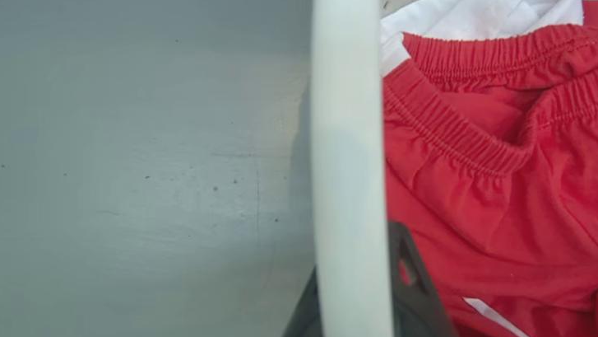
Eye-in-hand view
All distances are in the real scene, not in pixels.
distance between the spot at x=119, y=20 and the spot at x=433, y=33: 156 mm
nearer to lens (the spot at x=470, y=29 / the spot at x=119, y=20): the spot at x=470, y=29
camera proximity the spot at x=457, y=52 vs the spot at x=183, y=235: the spot at x=457, y=52
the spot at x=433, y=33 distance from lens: 185 mm
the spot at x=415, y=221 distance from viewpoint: 175 mm
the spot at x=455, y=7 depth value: 180 mm
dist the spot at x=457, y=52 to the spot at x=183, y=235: 166 mm
